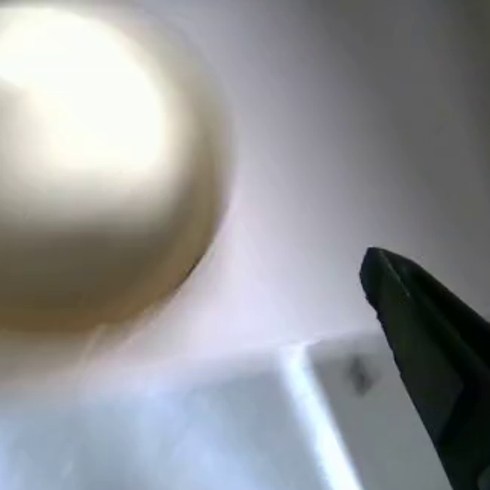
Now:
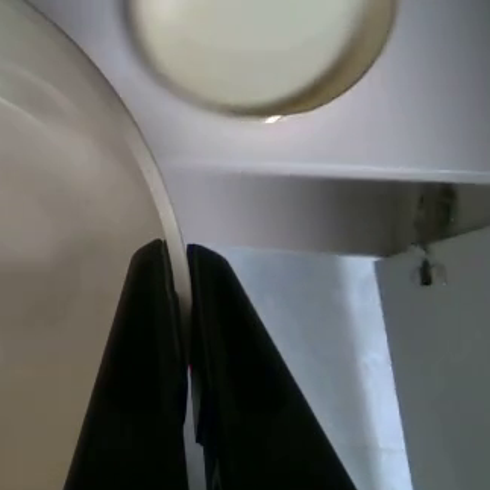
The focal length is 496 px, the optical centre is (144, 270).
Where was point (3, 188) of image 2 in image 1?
out of view
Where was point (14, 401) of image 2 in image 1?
out of view
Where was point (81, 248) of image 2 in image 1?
out of view
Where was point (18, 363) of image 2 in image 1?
out of view
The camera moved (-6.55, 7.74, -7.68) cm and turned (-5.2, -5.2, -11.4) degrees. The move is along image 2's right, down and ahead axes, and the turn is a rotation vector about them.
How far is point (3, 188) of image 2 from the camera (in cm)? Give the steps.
Same point in image 1: out of view, so can't triangulate
Estimated depth: about 17.1 cm
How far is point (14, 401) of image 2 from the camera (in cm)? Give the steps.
Same point in image 1: out of view, so can't triangulate
Estimated depth: about 17.3 cm
